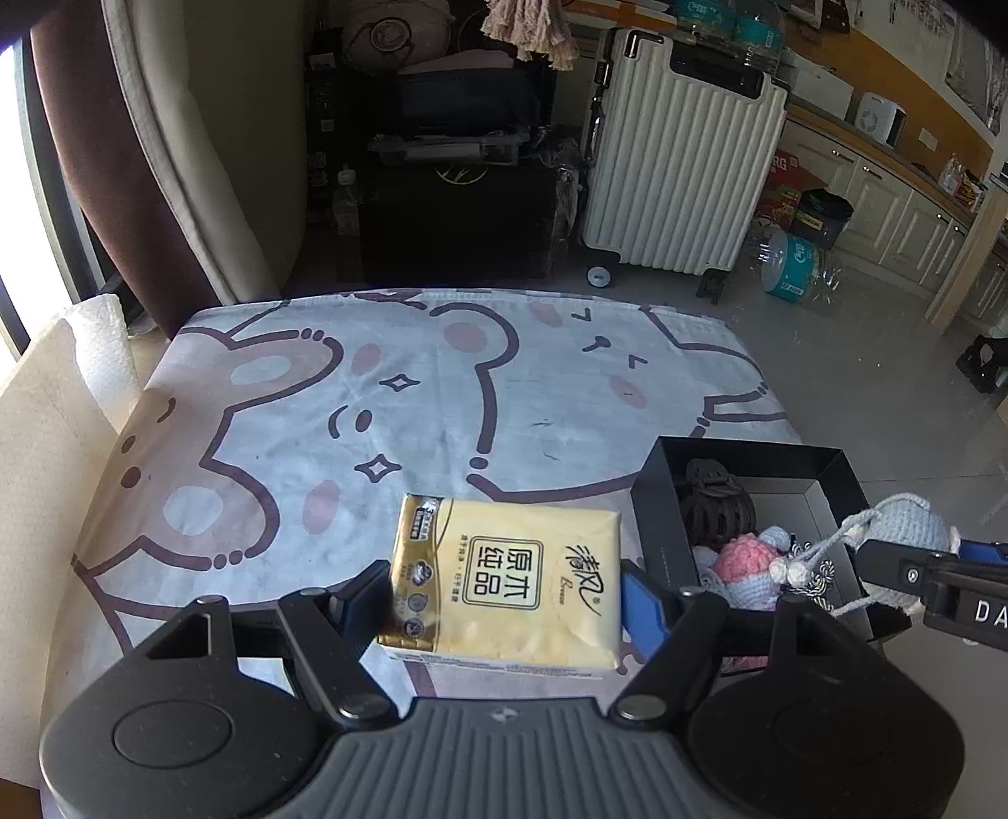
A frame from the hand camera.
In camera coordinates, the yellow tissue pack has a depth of one hundred twenty-five millimetres.
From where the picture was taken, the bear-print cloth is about three hundred sixty-two millimetres away.
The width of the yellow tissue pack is sixty-four millimetres.
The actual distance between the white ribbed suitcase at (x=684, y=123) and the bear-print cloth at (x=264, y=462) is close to eight hundred thirty-seven millimetres.
